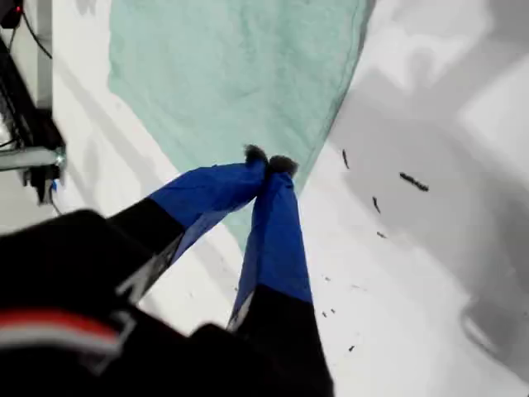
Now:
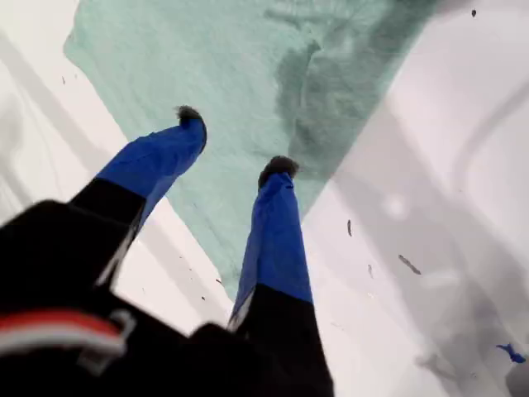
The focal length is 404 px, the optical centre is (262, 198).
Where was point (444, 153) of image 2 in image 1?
[413, 14]
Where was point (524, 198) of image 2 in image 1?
[526, 32]
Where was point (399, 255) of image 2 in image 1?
[401, 174]
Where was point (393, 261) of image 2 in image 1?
[396, 184]
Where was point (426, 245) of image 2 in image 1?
[424, 146]
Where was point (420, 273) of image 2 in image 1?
[427, 189]
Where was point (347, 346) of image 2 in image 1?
[371, 319]
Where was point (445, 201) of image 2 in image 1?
[431, 77]
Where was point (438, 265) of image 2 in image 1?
[446, 171]
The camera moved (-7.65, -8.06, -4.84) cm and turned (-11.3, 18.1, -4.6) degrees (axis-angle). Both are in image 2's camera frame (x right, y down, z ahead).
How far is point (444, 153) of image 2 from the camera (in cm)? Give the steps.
Match in image 1: (413, 14)
Lens distortion: small
With the camera's turn undone = (413, 14) rotated by (11.3, -18.1, 4.6) degrees = (305, -66)
Shift in y = -66 - 153 = -219 px
Pixels from centre = -66 - 198 = -264 px
Depth = (focal length * move down - pixels from centre * move ahead) / shift = (404 * (-8.06) - (-264) * (-4.84)) / (-219) = (-3256.24 - 1277.76) / (-219) = -4534 / (-219) = 20.7 cm
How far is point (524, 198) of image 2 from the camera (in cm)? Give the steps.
Match in image 1: (526, 32)
Lens distortion: small
With the camera's turn undone = (526, 32) rotated by (11.3, -18.1, 4.6) degrees = (400, -21)
Shift in y = -21 - 198 = -219 px
Pixels from centre = -21 - 198 = -219 px
Depth = (focal length * move down - pixels from centre * move ahead) / shift = (404 * (-8.06) - (-219) * (-4.84)) / (-219) = (-3256.24 - 1059.96) / (-219) = -4316.2 / (-219) = 19.7 cm
